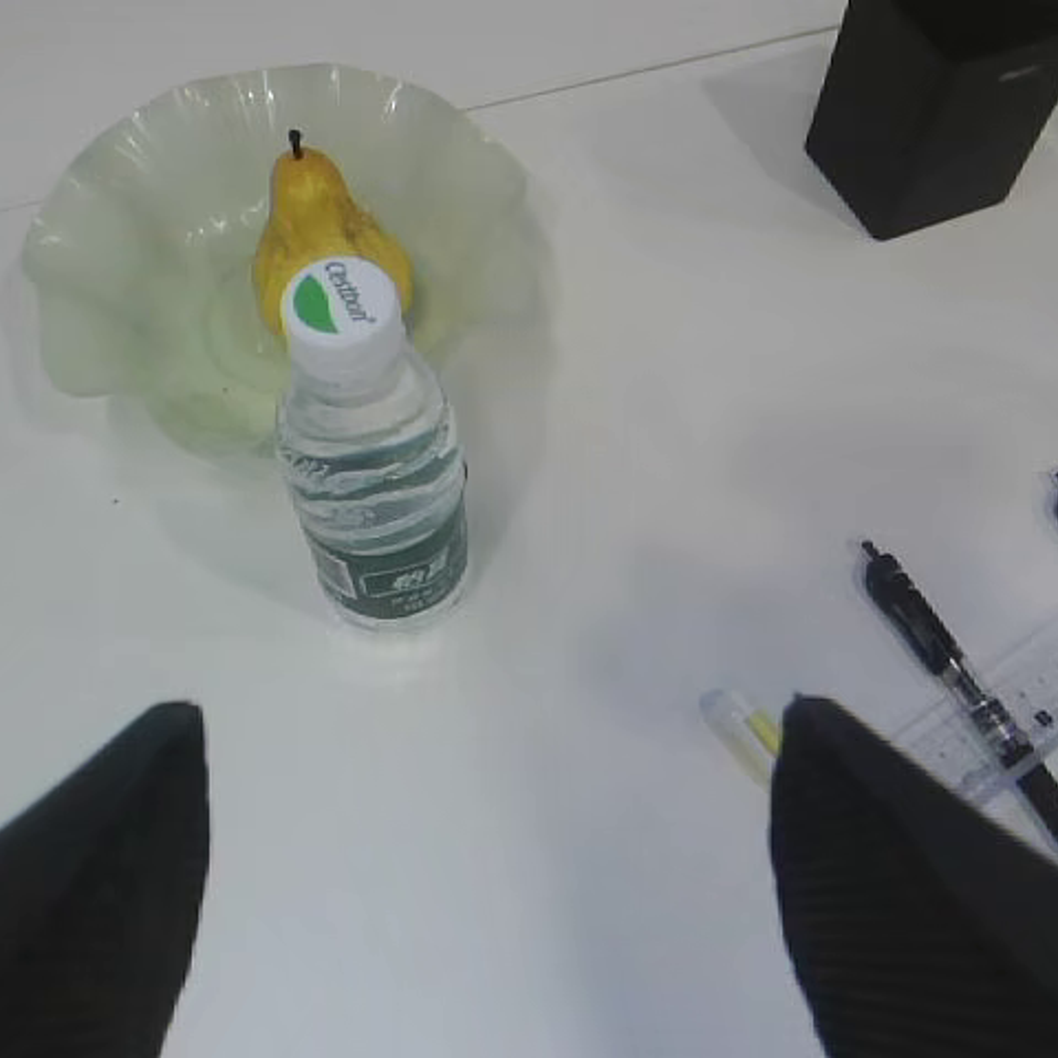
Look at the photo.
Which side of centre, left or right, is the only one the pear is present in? left
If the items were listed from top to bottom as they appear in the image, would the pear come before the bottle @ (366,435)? yes
